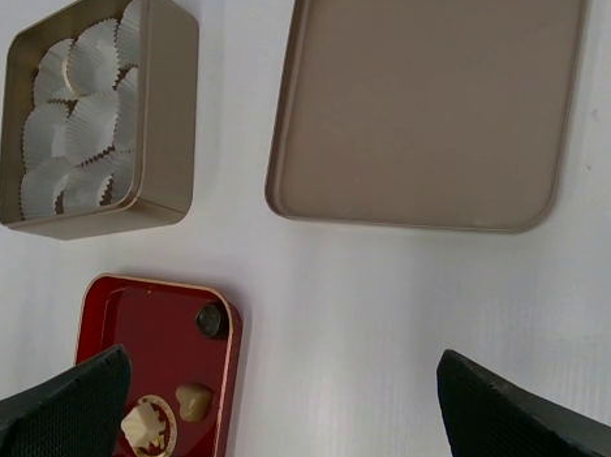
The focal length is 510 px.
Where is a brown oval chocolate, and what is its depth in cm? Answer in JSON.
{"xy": [194, 397], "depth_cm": 37.6}
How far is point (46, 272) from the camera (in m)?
0.507
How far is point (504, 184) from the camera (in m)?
0.291
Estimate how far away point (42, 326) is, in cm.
50.1
